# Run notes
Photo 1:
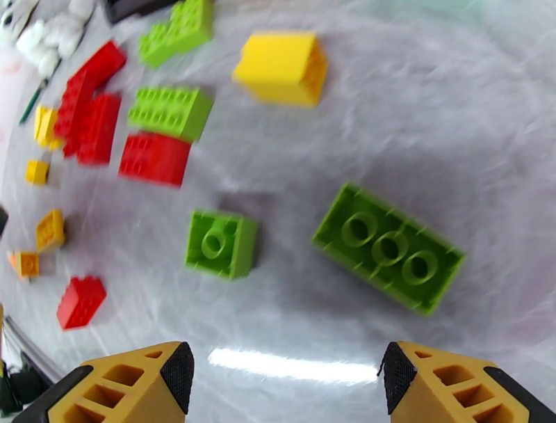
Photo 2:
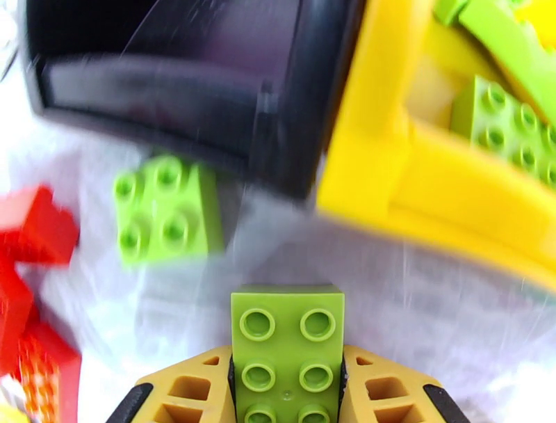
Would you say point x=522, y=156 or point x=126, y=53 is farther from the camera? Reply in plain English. For point x=522, y=156 versus point x=126, y=53, the deeper object is point x=126, y=53.
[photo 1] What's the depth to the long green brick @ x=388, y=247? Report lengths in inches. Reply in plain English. The distance from the camera to the long green brick @ x=388, y=247 is 4.8 in.
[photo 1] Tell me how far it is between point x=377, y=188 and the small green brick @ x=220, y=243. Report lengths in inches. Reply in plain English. The distance of point x=377, y=188 from the small green brick @ x=220, y=243 is about 3.4 in.
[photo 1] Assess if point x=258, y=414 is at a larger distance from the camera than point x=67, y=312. no
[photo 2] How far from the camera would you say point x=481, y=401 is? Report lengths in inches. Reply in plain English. In camera coordinates, point x=481, y=401 has a depth of 3.4 in.
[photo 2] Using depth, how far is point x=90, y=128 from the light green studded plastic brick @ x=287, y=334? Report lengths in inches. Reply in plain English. The direct distance between point x=90, y=128 and the light green studded plastic brick @ x=287, y=334 works out to 3.5 in.
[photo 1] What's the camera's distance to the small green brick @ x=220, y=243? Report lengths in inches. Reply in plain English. Measured from the camera, the small green brick @ x=220, y=243 is 6.1 in away.
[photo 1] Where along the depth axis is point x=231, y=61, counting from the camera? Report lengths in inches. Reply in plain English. From where the picture was taken, point x=231, y=61 is about 7.2 in away.
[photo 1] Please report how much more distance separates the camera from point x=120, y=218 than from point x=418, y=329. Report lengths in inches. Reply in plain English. The depth of point x=120, y=218 minus the depth of point x=418, y=329 comes out to 3.1 in.
